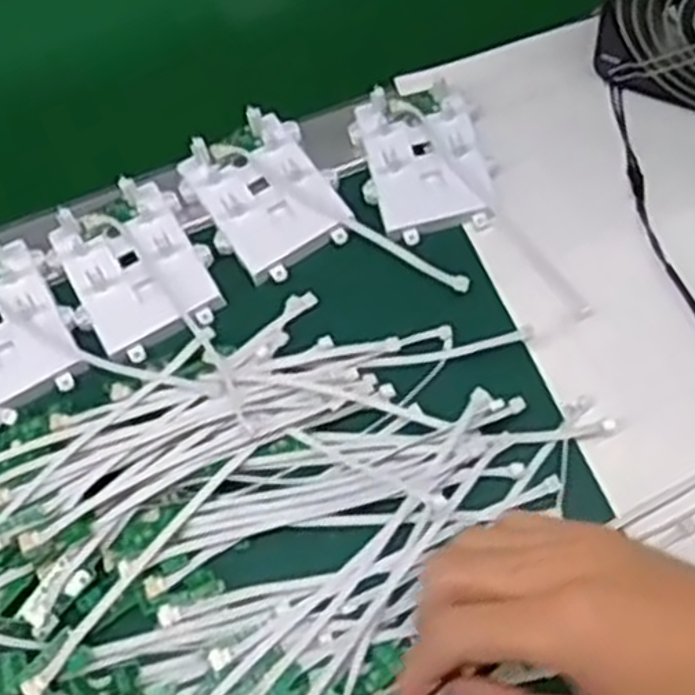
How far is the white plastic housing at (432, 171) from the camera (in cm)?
53.5
